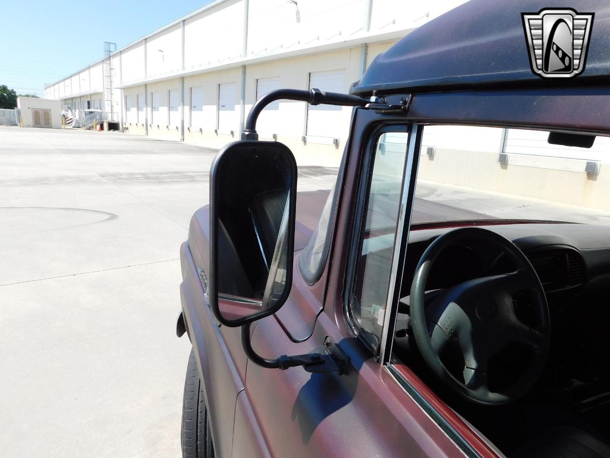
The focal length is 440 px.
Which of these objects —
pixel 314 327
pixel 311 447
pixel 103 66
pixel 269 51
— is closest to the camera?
pixel 311 447

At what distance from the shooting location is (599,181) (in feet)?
4.09

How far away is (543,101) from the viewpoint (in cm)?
71

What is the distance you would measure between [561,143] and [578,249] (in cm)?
90

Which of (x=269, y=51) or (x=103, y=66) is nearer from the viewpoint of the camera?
(x=269, y=51)

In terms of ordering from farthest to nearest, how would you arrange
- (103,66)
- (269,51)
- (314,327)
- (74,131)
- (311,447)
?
(103,66)
(74,131)
(269,51)
(314,327)
(311,447)

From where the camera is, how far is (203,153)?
22.1m

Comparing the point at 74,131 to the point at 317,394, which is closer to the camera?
the point at 317,394

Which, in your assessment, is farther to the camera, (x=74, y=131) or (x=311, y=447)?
(x=74, y=131)

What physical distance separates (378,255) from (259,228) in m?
0.31

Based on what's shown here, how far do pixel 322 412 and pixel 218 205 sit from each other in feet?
1.83

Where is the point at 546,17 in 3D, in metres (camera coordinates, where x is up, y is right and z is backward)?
(0.34, 0.39, -0.71)

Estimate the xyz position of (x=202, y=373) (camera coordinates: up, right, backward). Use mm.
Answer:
(-597, -424, -1812)

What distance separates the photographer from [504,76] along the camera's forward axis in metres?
0.75

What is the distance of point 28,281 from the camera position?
4.55m

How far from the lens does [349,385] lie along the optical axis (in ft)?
3.49

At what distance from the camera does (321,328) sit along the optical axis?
1237 millimetres

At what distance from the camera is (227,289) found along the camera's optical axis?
105 centimetres

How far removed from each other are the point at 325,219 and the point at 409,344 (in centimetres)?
43

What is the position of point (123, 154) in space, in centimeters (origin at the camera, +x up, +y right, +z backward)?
(325, -796, -1920)

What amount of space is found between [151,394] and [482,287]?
2.41 metres

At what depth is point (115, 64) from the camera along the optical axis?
4525 centimetres

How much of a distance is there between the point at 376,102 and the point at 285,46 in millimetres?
20373
